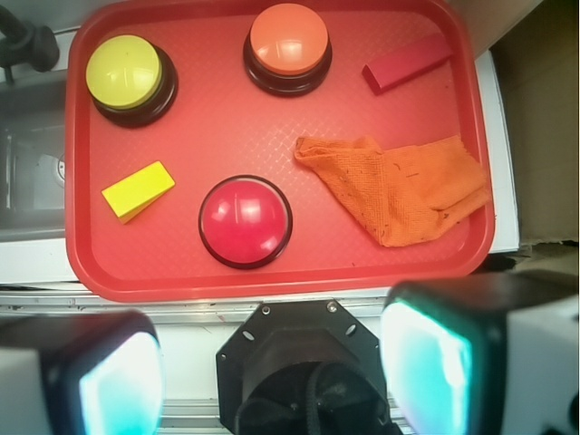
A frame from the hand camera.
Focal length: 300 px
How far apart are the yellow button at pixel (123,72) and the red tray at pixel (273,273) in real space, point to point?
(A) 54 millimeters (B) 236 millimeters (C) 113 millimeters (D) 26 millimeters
B
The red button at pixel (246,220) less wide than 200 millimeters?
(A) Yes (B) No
A
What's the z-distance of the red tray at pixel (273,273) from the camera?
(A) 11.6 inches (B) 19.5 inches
A
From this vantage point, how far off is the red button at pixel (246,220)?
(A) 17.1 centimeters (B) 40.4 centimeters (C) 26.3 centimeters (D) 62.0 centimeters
C
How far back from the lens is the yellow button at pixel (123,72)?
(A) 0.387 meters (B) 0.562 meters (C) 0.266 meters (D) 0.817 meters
C
